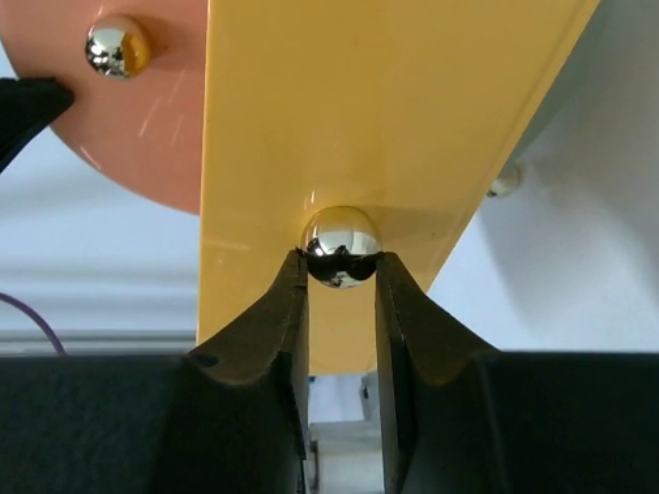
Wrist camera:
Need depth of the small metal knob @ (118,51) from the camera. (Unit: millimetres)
179 millimetres.

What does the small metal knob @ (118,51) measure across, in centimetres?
2.1 centimetres.

